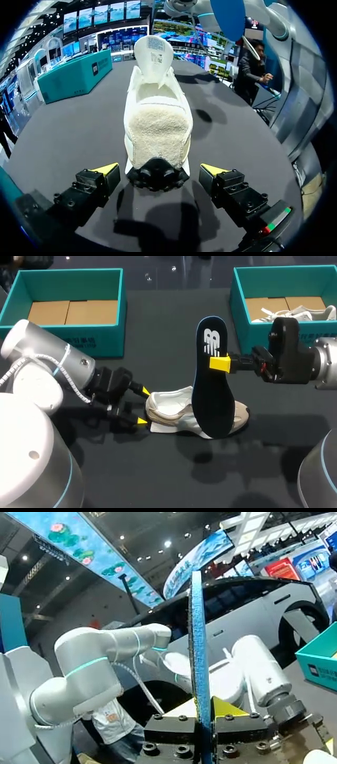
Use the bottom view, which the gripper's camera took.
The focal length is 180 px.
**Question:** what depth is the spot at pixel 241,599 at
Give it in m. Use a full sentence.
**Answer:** The camera is separated from the spot at pixel 241,599 by 2.57 m.

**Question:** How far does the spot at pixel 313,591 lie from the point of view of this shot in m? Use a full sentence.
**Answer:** As far as I can tell, the spot at pixel 313,591 is 2.28 m from the camera.

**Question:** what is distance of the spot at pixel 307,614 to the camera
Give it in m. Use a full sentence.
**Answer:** The camera's distance to the spot at pixel 307,614 comes out to 2.28 m.

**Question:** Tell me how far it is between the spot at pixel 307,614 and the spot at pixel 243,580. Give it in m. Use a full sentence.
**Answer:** The distance from the spot at pixel 307,614 to the spot at pixel 243,580 is 1.25 m.

